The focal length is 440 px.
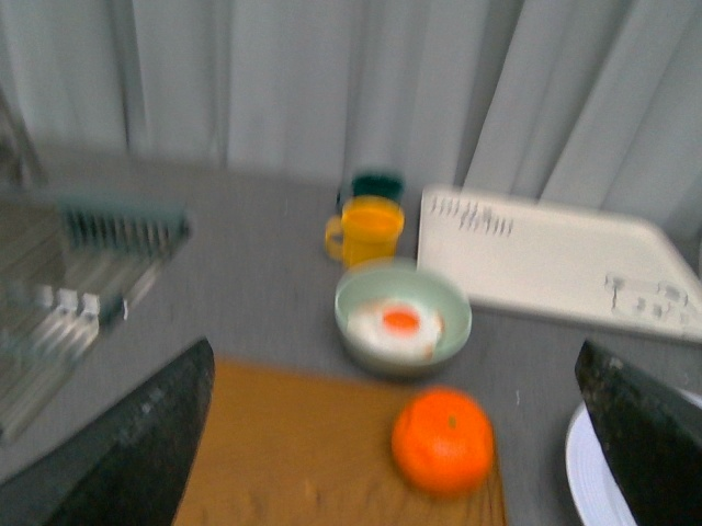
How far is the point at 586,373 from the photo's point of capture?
0.315 ft

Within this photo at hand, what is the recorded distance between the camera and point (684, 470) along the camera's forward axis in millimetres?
71

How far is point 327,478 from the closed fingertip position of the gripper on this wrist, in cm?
27.2

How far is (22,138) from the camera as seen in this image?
0.643 m

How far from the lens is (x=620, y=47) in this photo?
55.7 centimetres

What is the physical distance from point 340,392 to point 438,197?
439 mm

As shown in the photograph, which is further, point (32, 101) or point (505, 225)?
point (32, 101)

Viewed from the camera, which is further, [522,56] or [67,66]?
[67,66]

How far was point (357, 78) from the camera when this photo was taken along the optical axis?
664 millimetres

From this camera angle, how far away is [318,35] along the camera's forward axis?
624 mm

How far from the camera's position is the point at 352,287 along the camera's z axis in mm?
459

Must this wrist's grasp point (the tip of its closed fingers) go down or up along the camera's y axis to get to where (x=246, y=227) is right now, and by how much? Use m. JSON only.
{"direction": "up", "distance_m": 0.078}

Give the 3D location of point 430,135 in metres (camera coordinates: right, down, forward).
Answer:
(0.125, -0.210, 0.683)

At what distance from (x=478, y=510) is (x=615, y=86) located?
56.9 cm

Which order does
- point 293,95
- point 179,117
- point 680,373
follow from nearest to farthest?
point 680,373 → point 293,95 → point 179,117

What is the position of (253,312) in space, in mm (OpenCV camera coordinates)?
(-106, 48, 484)

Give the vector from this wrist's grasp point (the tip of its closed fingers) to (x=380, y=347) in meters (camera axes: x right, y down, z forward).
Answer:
(0.018, 0.057, 0.320)

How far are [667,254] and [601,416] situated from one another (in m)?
0.705

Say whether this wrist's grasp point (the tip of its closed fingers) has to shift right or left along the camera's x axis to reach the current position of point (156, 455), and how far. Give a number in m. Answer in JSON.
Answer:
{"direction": "left", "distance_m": 0.044}

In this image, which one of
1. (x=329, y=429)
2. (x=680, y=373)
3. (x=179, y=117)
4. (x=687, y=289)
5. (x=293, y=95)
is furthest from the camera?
(x=179, y=117)

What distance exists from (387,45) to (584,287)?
431mm

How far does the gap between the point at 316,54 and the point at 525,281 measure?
439 millimetres

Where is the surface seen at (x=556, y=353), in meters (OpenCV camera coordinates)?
(0.226, 0.092, 0.477)

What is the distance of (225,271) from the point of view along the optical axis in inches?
21.26

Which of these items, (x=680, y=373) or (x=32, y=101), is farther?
(x=32, y=101)

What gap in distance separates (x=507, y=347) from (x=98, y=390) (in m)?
0.408

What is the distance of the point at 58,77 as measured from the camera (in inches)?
28.84
